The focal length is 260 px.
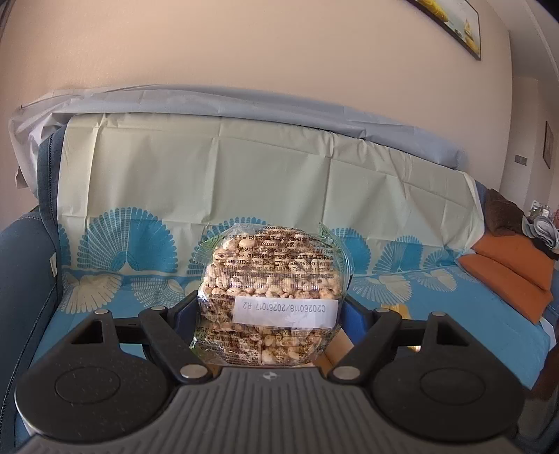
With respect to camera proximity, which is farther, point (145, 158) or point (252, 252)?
point (145, 158)

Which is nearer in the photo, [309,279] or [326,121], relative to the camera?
[309,279]

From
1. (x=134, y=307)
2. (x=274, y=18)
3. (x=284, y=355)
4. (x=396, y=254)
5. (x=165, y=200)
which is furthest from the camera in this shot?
(x=396, y=254)

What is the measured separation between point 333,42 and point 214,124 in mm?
573

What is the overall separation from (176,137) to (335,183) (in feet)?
1.492

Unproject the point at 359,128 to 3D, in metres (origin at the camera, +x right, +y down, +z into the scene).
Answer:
(0.281, -0.338, 0.750)

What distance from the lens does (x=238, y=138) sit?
615mm

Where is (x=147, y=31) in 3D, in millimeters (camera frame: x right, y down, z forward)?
(-378, -617, 541)

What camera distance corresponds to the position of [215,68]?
65.7 centimetres

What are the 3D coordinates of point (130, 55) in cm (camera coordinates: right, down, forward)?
(-42.6, -53.7, 55.3)

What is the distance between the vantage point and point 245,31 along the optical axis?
2.091ft

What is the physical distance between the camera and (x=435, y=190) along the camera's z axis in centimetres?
89.6

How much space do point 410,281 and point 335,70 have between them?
0.803 metres

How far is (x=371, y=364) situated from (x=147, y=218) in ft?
2.002

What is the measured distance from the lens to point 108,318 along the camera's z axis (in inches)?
3.18

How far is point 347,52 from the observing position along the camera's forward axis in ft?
2.474

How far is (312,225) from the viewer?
0.728 meters

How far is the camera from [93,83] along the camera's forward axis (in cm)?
54.3

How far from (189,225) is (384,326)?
58.3 centimetres

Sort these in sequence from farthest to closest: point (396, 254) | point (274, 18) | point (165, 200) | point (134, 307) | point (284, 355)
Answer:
point (396, 254)
point (274, 18)
point (165, 200)
point (134, 307)
point (284, 355)

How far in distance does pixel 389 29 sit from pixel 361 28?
16.4 cm

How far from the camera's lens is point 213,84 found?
26.33 inches

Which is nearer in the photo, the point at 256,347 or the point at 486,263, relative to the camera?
the point at 256,347
